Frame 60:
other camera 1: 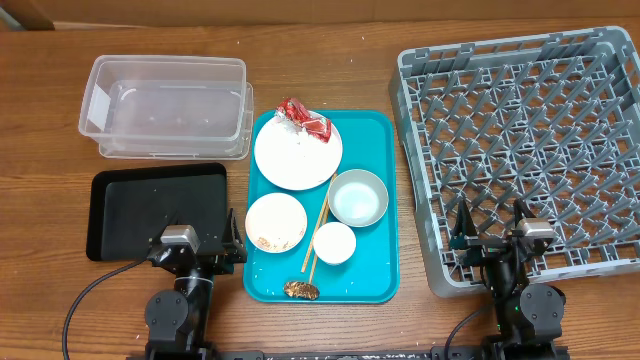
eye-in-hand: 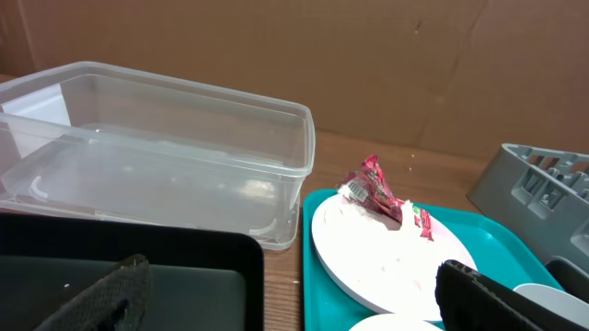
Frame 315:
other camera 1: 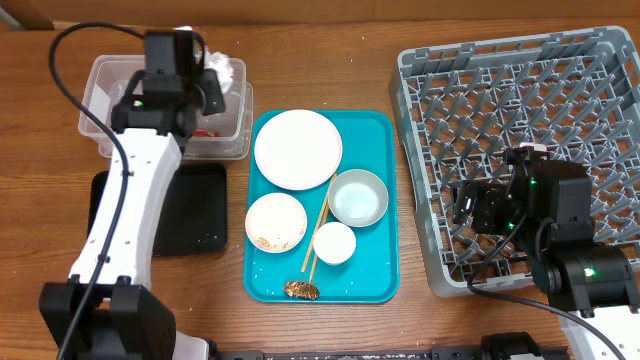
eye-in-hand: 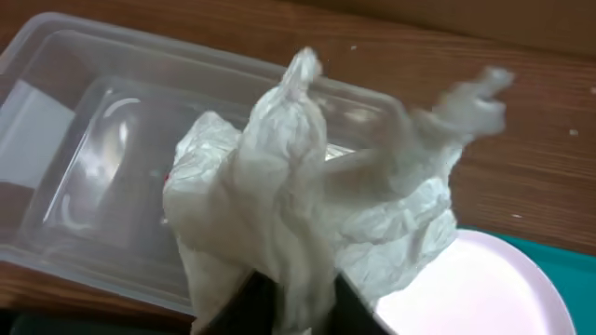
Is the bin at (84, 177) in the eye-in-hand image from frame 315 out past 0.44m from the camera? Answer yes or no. no
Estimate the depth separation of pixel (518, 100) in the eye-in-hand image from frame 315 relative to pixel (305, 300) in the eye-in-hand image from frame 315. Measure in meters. 0.277m farther.
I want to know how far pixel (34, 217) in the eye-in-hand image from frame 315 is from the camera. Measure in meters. Its depth is about 0.287m.
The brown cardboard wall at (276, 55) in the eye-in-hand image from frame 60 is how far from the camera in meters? Roughly 0.551m.
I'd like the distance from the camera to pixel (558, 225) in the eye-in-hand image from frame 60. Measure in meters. The camera is 0.371m from pixel (558, 225) in the eye-in-hand image from frame 60.
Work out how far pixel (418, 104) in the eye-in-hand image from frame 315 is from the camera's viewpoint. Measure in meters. 0.349m.
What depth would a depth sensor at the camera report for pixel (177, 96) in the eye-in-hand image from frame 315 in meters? The depth is 0.329m.
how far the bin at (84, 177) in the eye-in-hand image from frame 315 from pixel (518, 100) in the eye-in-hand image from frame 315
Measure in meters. I'd say 0.490m.
